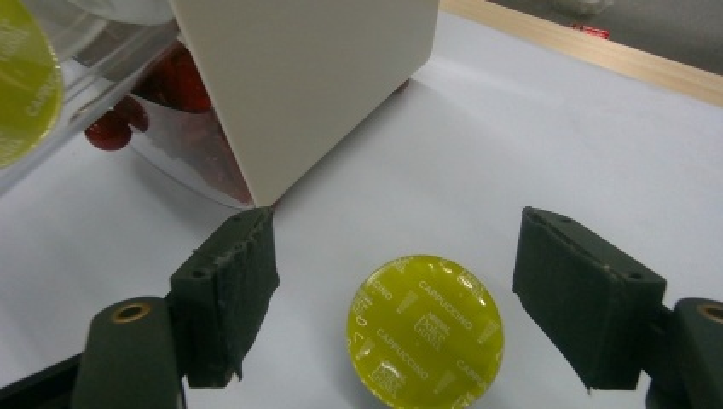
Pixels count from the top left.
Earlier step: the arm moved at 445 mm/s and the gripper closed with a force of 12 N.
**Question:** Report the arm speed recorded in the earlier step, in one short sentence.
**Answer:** The arm moved at 445 mm/s.

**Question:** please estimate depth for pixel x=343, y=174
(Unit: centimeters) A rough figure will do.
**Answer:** 21 cm

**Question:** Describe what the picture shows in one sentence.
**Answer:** A dark two-fingered gripper is positioned over a yellow-green cappuccino capsule on a white surface, with a white box-like object and a clear container holding red items behind it.

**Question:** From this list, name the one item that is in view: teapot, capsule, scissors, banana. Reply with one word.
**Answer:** Capsule

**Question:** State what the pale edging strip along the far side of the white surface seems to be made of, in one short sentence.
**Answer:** It seems to be made of wood.

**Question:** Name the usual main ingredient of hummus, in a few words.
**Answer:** Cooked chickpeas

